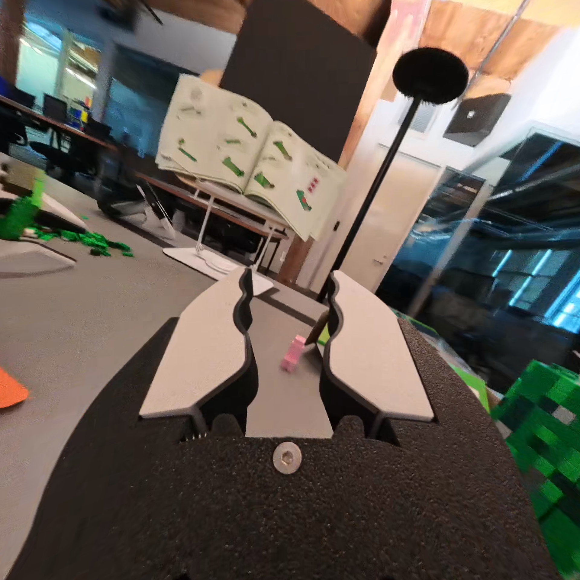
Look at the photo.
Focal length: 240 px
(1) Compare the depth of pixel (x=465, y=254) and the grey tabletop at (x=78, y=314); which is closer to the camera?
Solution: the grey tabletop at (x=78, y=314)
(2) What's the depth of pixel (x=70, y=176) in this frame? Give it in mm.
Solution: approx. 2626 mm
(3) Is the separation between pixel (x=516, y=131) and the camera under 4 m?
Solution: yes
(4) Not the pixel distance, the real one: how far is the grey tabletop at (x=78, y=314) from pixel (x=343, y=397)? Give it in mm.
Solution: approx. 278 mm
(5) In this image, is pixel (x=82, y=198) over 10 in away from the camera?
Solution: yes
